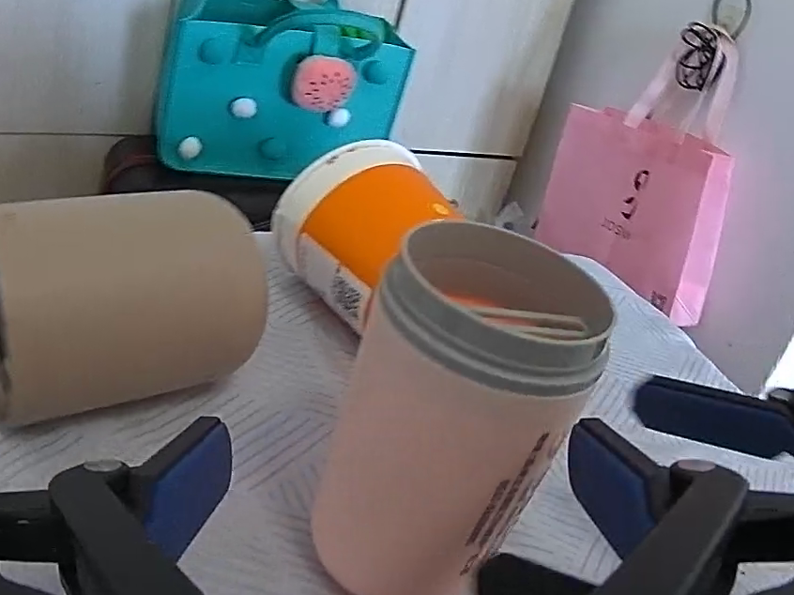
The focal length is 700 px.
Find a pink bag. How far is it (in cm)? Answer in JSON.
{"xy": [652, 222], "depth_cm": 93.3}
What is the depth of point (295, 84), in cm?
76.0
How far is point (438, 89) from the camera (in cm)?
113.0
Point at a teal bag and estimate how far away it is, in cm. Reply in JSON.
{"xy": [282, 82], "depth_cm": 77.6}
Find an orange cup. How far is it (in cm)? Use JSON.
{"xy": [361, 236], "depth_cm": 30.0}
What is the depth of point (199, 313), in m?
0.232
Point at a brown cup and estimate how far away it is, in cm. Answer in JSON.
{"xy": [113, 302], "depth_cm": 20.6}
